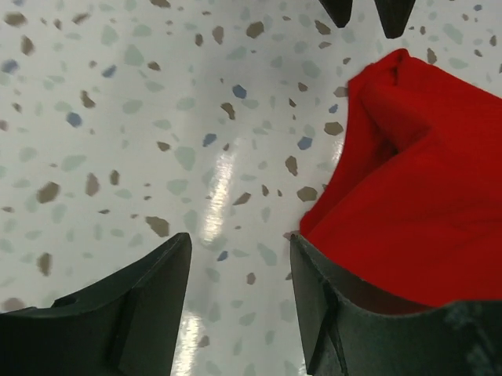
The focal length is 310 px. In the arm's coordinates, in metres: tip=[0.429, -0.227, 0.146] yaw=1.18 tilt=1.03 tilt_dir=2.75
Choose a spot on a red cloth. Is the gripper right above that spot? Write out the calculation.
Red cloth: at (406, 215)
Spot straight below the gripper: (243, 244)
Offset right in the picture ≈ 0.135 m
Offset up in the picture ≈ 0.022 m
Picture right, in the arm's axes = (cos(yaw), sin(yaw)) = (cos(1.18), sin(1.18)) = (0.381, 0.925)
Picture up, in the arm's axes = (-sin(yaw), cos(yaw)) = (-0.925, 0.381)
Move = offset right · picture right + offset up · picture up = 0.135 · (0.381, 0.925) + 0.022 · (-0.925, 0.381) = (0.031, 0.133) m
Goal = tip + move = (0.429, -0.227) + (0.031, 0.133) = (0.460, -0.094) m
Distance to move = √(0.031² + 0.133²) = 0.137 m
Lined up (within 0.02 m)? 0.137 ≥ 0.02, so no
